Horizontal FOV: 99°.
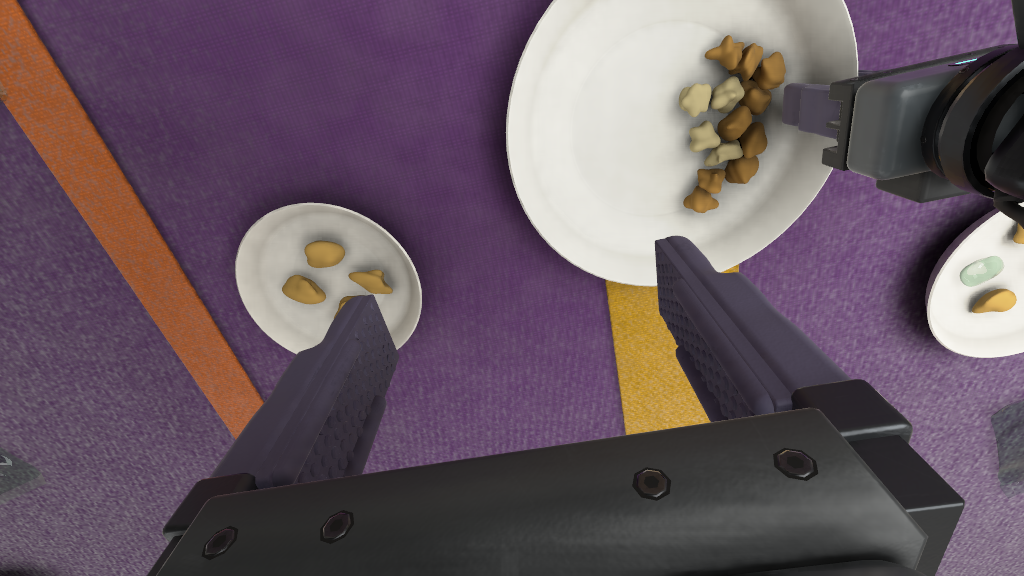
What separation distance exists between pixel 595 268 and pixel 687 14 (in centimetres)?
20.5

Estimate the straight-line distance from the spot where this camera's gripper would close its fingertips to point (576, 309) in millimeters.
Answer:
312

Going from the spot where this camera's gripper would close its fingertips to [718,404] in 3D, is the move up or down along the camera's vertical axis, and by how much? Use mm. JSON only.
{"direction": "down", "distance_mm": 23}

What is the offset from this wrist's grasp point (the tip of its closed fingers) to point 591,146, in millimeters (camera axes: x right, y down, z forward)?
(66, -126, 223)

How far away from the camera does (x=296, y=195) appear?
0.403 metres

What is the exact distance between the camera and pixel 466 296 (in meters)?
0.451

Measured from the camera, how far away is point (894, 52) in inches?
13.79

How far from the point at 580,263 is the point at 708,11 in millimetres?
212

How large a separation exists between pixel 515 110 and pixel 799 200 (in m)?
0.244

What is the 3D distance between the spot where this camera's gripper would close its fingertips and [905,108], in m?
0.225

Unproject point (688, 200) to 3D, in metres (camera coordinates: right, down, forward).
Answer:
(0.156, -0.077, 0.390)

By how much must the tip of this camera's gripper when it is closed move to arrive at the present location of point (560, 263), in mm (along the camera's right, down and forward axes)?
(46, -29, 281)

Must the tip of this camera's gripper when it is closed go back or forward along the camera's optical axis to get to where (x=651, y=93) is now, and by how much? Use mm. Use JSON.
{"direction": "forward", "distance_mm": 204}

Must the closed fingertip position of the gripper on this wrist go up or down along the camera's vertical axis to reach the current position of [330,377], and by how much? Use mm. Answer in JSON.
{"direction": "down", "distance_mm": 18}

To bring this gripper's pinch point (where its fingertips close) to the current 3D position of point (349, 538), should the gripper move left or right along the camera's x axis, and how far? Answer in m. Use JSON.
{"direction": "left", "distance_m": 0.024}

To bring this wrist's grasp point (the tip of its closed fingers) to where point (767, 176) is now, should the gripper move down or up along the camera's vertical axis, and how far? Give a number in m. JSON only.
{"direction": "up", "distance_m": 0.101}

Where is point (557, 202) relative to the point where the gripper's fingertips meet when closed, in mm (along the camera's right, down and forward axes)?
(38, -80, 235)

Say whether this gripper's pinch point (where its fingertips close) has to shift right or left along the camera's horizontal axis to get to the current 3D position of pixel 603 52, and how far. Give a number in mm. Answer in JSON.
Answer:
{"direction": "right", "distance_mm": 69}

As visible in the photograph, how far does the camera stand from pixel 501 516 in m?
0.057

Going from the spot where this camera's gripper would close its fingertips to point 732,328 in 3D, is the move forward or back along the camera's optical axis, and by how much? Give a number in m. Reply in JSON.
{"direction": "back", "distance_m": 0.058}
